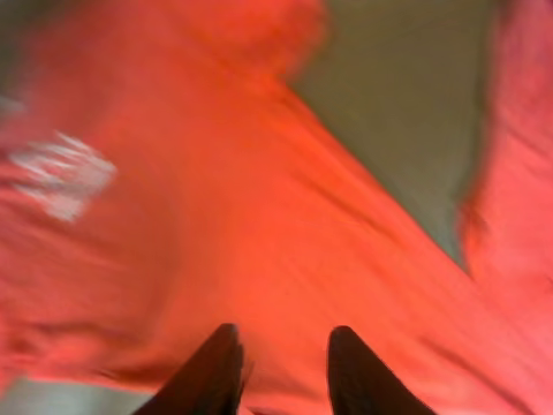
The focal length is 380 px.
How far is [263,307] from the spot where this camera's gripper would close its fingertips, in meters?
0.327

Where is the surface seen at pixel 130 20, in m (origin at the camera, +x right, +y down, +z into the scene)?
(-0.162, -0.209, 0.416)

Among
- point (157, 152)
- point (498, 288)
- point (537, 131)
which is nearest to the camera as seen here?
point (537, 131)

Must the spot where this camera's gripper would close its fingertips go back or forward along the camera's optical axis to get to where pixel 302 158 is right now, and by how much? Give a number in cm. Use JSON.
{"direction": "forward", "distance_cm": 29.7}

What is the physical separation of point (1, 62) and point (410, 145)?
1.597 feet

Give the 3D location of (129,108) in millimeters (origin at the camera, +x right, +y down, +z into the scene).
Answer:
(-166, -111, 424)

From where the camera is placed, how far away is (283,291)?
0.407m

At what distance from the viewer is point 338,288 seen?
395mm

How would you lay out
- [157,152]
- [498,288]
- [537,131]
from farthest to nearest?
[157,152] → [498,288] → [537,131]

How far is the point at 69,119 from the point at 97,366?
29.8cm

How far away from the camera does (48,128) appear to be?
44.6 centimetres

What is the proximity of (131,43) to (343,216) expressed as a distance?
0.995ft

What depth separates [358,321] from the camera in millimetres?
394

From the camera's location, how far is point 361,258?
0.388 metres

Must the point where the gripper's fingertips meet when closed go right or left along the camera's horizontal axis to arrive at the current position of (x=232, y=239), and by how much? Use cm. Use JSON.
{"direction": "left", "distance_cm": 5.0}

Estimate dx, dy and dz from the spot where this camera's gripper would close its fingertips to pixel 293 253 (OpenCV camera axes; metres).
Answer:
(0.017, 0.014, 0.307)

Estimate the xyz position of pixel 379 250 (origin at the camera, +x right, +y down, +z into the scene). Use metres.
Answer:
(0.107, 0.045, 0.384)

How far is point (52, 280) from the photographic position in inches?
18.07

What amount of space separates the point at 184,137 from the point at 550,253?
1.273ft

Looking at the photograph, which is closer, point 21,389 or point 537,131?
point 537,131

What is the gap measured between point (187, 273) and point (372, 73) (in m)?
0.293

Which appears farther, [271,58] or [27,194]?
[27,194]

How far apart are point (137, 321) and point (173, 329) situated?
45 mm

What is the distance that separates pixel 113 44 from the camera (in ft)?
1.385

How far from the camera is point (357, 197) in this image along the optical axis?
0.384 metres

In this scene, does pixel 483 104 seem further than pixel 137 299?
No

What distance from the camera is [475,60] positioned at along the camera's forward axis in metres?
0.356
